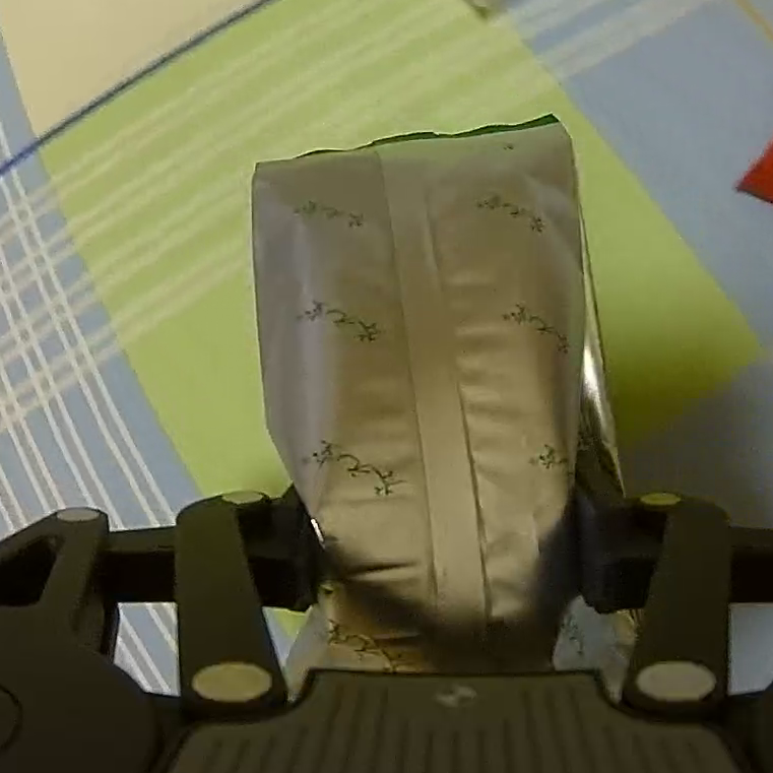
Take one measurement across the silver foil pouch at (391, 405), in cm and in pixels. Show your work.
Real size ~ 5.1 cm
Opposite edges: (267, 414), (580, 392)
Apparent size = sqrt((580 - 267)**2 + (414 - 392)**2) = 314 px
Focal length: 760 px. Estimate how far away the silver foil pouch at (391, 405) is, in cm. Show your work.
Depth = focal length * real size / apparent size = 760 * 5.1 / 314 = 12.3 cm
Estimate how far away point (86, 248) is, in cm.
20.8
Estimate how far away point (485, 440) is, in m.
0.11
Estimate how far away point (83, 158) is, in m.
0.21
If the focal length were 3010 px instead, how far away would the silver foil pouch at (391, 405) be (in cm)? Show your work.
Depth = focal length * real size / apparent size = 3010 * 5.1 / 314 = 48.9 cm
